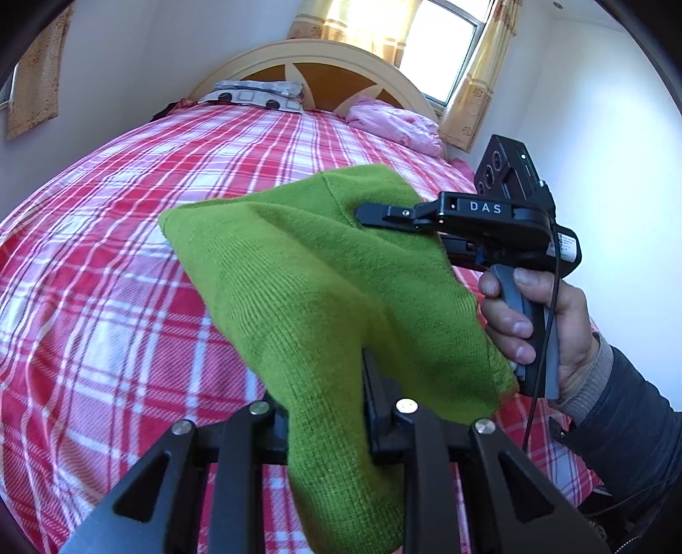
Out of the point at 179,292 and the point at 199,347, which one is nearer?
the point at 199,347

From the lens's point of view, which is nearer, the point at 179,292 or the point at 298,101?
the point at 179,292

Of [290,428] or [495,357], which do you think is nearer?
[290,428]

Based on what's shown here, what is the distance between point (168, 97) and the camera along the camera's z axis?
1.17 meters

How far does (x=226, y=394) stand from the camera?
16.3 centimetres

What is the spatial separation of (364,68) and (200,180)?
161.4 cm

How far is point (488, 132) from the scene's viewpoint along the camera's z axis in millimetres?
1598

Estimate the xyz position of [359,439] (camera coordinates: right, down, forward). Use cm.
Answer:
(0.8, 4.6, 7.1)

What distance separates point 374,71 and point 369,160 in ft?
3.97

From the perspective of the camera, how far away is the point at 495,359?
0.472ft

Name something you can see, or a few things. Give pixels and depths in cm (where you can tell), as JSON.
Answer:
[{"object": "grey-and-white patterned pillow", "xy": [256, 96], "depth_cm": 110.1}, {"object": "cream arched headboard", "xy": [316, 64]}]

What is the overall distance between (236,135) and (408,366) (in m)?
0.76

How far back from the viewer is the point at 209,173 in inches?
15.50

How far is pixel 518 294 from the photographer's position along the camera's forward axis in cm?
16.1

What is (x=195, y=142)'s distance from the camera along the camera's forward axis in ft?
1.67

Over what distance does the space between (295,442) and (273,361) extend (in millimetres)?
32

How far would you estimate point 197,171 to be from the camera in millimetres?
393

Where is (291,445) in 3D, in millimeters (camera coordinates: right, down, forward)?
(-13, 47, 69)
